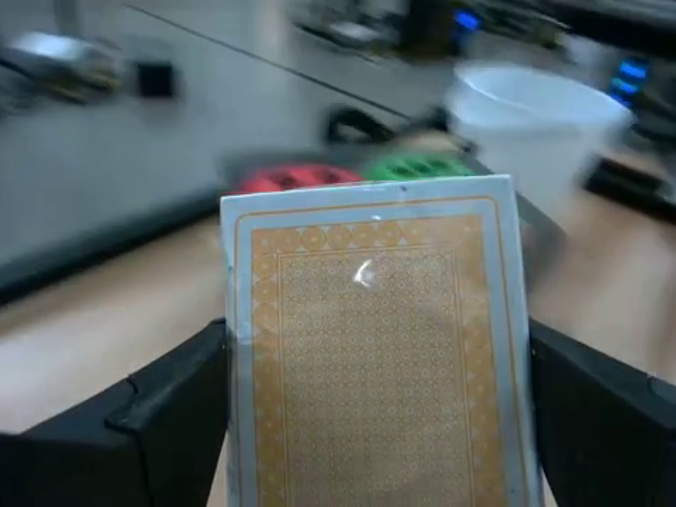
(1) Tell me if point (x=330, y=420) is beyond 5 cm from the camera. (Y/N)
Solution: Y
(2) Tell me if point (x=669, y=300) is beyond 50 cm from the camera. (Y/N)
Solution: N
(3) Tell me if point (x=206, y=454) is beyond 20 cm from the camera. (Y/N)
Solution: N
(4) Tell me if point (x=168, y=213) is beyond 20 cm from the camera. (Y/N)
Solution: Y
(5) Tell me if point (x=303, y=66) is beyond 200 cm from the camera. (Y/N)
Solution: Y
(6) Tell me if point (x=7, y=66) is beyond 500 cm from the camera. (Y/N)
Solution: N
